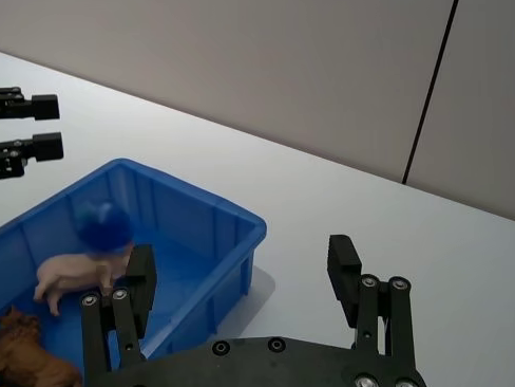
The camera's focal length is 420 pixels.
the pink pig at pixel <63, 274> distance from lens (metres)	0.348
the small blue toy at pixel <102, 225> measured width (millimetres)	44
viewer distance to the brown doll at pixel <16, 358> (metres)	0.276
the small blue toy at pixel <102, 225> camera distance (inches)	13.7
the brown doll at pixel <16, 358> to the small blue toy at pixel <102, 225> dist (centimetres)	11.1
